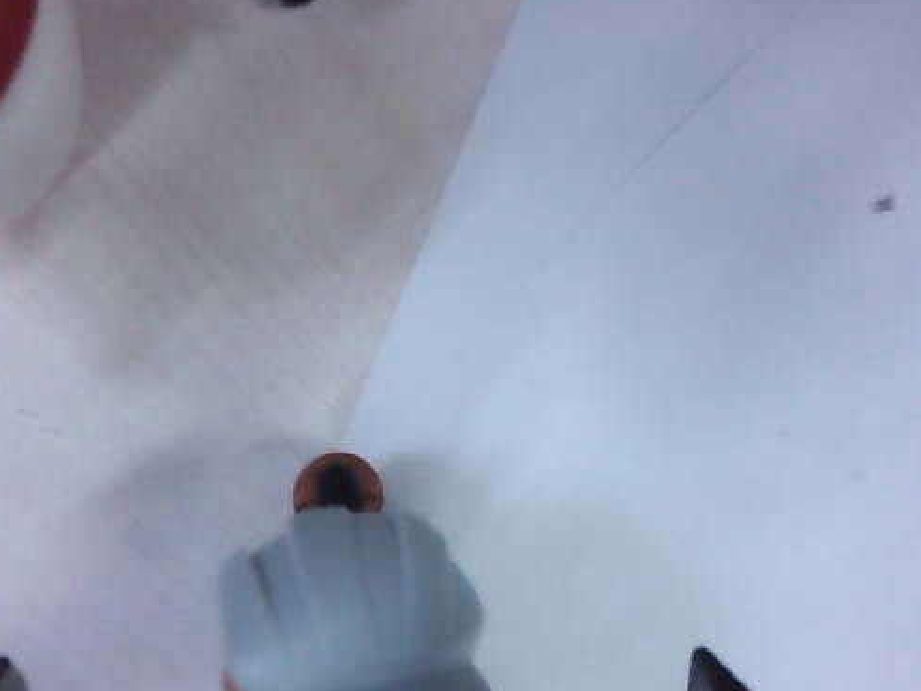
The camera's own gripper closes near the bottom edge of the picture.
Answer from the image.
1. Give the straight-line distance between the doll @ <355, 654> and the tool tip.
About 0.5cm from the doll @ <355, 654>.
